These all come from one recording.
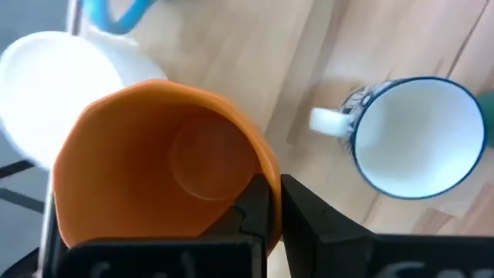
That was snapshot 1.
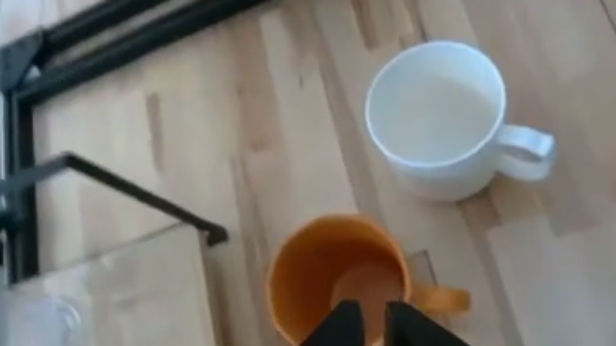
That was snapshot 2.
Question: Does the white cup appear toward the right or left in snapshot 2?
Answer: Right.

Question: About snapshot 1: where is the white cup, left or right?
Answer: Right.

